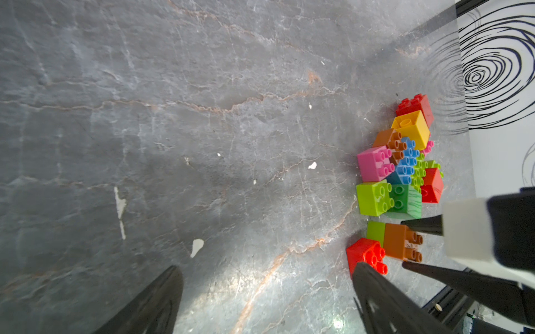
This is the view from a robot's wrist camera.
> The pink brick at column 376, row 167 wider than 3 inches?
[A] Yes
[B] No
[B]
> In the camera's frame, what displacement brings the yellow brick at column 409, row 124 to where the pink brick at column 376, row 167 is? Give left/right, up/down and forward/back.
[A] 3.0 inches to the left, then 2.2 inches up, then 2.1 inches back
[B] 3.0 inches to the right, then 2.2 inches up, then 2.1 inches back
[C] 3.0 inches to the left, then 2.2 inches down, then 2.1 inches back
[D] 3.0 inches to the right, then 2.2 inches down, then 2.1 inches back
[C]
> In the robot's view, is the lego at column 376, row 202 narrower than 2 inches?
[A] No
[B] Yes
[B]
